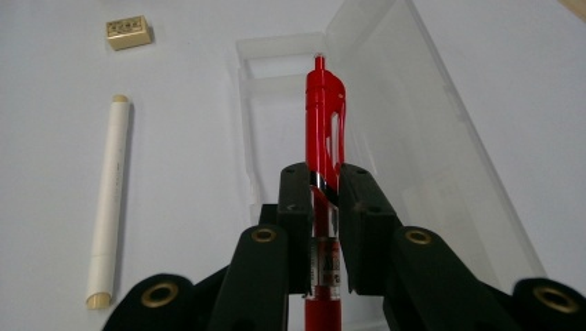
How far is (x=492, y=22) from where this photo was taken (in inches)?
10.91

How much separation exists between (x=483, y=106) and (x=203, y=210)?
22.5 centimetres

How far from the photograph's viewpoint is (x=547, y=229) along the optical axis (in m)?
0.19

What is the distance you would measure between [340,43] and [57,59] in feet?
0.78

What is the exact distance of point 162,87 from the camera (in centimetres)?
24.1

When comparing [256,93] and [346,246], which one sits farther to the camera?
[256,93]

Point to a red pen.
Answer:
(325, 117)

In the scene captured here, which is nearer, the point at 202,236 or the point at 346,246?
the point at 346,246

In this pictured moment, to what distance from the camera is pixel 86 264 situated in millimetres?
182

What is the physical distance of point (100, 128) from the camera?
0.22 metres

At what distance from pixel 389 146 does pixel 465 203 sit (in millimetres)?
62

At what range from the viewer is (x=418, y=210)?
153 millimetres

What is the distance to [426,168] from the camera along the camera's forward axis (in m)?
0.15

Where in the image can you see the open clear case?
(415, 138)

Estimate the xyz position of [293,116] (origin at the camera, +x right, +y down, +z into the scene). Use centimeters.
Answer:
(0.1, -3.7, 22.9)

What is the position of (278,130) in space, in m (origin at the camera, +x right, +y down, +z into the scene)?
(-0.010, -0.026, 0.224)

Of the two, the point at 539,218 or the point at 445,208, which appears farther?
the point at 539,218

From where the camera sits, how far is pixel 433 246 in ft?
0.20

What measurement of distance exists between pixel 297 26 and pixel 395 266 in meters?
0.26
